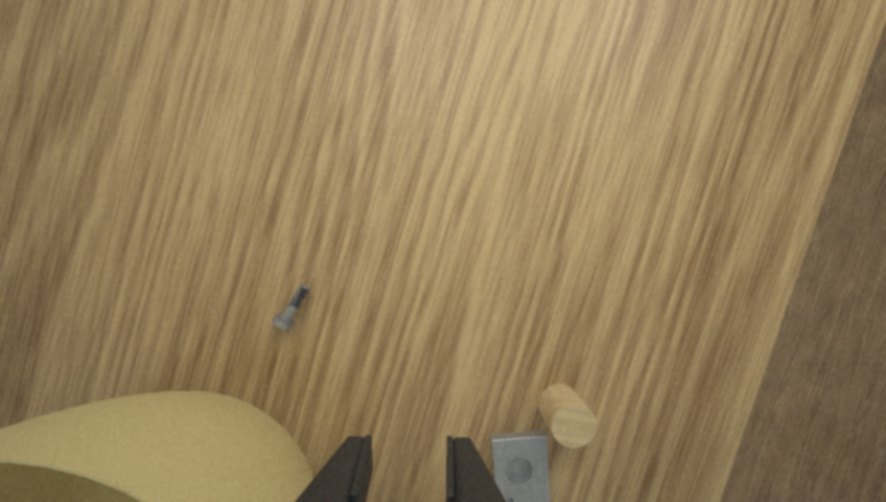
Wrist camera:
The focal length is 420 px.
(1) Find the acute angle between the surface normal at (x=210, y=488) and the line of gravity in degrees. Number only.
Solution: 86
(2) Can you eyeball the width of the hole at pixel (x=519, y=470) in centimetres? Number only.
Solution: 2
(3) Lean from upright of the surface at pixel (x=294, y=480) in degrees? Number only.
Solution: 14
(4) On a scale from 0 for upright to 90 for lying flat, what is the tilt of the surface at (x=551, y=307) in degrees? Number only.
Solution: 90
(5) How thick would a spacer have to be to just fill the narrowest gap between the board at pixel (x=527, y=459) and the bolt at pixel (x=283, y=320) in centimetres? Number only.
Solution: 17
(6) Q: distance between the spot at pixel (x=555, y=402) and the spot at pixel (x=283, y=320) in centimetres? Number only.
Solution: 20
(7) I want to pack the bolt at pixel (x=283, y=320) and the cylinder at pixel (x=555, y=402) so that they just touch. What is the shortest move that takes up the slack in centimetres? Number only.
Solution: 19
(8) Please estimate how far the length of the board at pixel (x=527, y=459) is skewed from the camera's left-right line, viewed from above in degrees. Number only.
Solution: 86
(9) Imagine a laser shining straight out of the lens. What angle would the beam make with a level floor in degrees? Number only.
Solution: 87
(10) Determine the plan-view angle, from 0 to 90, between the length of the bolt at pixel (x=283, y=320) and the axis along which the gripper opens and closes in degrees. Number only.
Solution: 58
